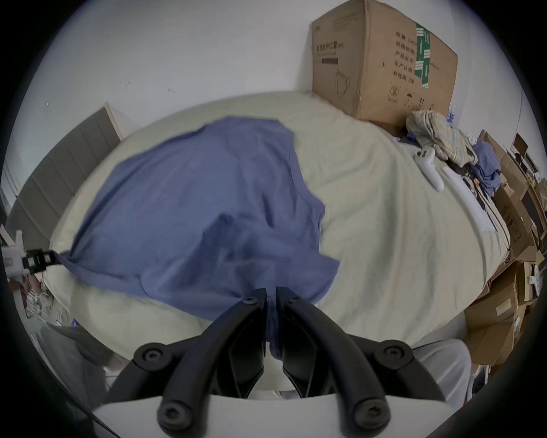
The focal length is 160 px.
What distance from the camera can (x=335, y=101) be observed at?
59.3 cm

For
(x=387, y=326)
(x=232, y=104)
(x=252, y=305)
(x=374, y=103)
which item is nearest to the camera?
(x=252, y=305)

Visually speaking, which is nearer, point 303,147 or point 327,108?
point 303,147

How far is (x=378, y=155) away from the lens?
0.43 meters

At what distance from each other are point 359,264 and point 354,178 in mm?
222

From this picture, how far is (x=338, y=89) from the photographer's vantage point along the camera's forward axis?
1.780 ft

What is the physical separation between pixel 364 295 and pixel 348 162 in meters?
0.34

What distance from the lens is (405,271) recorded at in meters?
0.22

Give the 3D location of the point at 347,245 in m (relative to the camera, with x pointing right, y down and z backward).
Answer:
(0.128, 0.045, -0.264)

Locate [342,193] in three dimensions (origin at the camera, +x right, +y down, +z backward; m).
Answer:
(0.151, -0.057, -0.336)

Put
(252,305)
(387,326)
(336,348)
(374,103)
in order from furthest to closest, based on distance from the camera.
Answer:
(374,103) > (387,326) > (252,305) > (336,348)

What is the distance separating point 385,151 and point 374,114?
16.5 centimetres

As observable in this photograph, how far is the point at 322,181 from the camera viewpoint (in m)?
0.36

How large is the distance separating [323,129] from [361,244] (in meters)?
0.46

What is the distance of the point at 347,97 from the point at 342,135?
0.622 feet

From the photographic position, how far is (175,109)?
0.84 m

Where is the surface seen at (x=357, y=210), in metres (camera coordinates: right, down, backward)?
(0.172, -0.020, -0.309)

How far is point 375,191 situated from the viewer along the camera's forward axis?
1.112 feet

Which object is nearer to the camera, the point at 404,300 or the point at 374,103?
the point at 404,300

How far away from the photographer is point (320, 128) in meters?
0.53

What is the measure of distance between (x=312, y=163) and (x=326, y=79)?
0.65m

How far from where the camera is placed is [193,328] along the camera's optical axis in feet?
0.61

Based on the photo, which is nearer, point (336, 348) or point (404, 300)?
point (336, 348)
